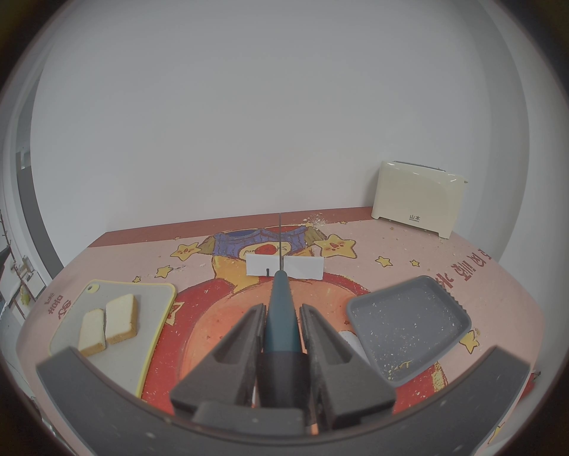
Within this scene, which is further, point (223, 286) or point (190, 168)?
point (190, 168)

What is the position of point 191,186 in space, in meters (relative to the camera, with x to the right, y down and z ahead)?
(-0.252, -0.115, 0.373)

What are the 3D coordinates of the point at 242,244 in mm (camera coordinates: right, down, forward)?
(-83, 33, 302)

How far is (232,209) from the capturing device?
418 mm

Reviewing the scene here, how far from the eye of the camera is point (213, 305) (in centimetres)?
17.5

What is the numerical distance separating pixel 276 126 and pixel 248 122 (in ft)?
0.225

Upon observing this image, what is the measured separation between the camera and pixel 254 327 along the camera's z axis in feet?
0.222

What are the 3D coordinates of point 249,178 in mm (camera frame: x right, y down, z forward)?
(-90, -131, 385)

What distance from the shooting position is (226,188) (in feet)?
1.278

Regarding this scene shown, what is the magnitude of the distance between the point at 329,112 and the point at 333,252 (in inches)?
13.60

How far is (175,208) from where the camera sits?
393 millimetres

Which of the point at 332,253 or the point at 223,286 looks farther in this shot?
the point at 332,253

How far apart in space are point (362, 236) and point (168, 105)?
1.877 ft

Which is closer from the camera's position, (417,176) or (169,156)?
(417,176)

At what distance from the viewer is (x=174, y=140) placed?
0.311 m

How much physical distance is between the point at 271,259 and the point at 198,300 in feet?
0.386

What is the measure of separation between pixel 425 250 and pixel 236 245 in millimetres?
389

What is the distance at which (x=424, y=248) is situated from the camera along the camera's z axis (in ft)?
0.819

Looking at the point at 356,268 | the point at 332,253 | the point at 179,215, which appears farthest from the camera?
the point at 179,215

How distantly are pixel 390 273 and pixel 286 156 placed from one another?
1.124 ft

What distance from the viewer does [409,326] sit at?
12.4 centimetres

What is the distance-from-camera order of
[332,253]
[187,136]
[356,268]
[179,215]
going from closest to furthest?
[356,268]
[332,253]
[187,136]
[179,215]

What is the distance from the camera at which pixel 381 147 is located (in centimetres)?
37.6
